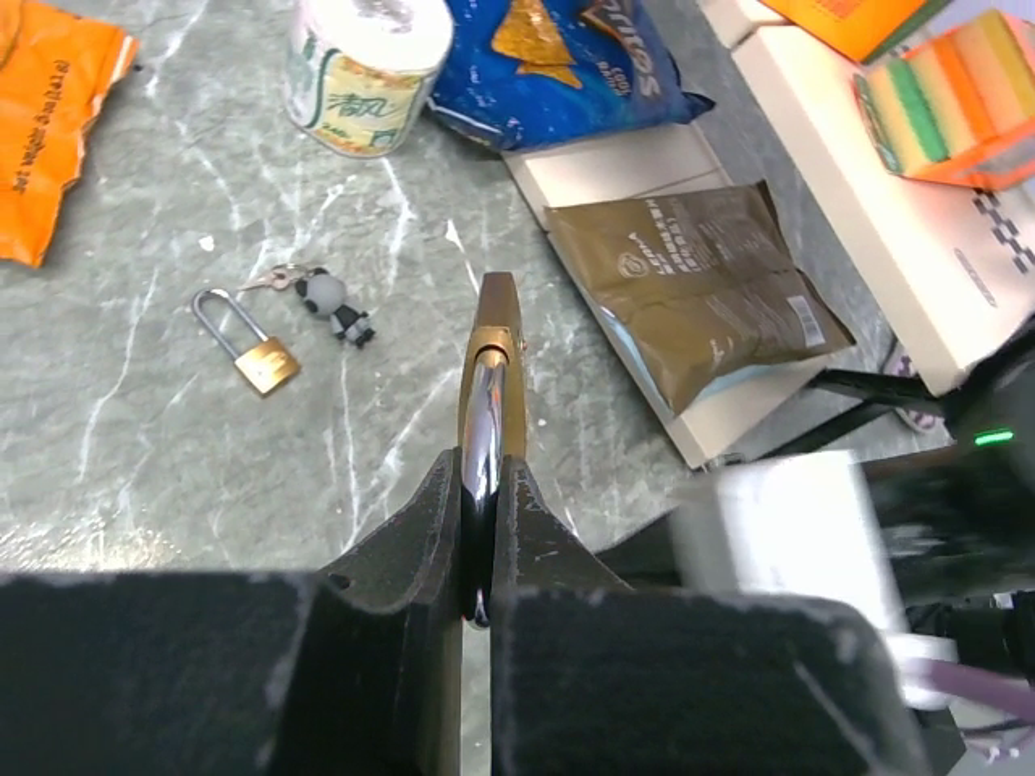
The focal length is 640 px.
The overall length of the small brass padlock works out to 3.0 in.
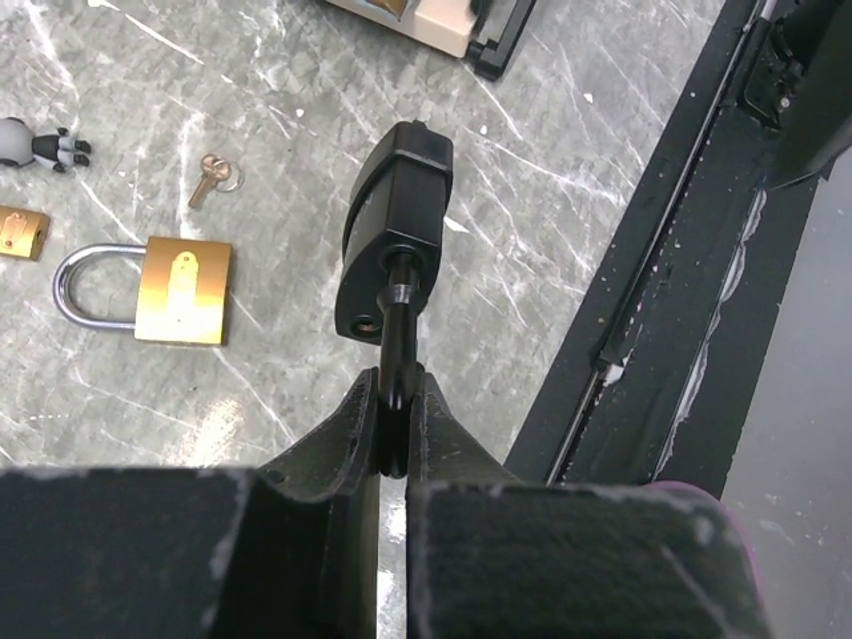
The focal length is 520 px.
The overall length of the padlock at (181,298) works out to 4.0 in.
